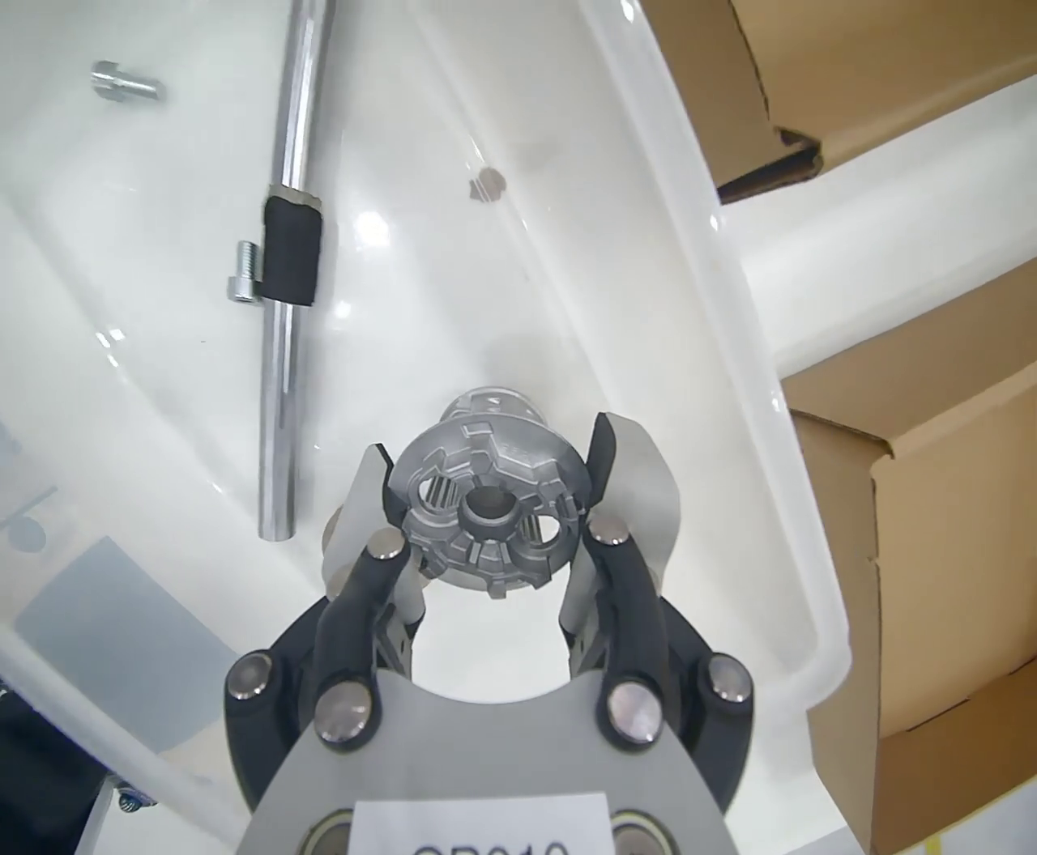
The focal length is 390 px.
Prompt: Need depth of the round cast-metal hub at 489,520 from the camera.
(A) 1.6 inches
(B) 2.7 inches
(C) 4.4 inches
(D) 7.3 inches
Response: C

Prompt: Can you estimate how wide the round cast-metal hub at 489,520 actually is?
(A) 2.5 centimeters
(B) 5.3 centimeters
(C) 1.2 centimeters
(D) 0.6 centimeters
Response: B

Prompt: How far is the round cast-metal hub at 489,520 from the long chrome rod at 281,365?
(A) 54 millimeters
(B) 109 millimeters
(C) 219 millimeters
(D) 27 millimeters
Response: B

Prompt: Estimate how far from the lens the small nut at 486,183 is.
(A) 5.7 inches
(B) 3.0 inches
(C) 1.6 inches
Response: A

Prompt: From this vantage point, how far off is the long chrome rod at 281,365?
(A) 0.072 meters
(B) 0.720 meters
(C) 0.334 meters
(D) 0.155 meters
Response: D

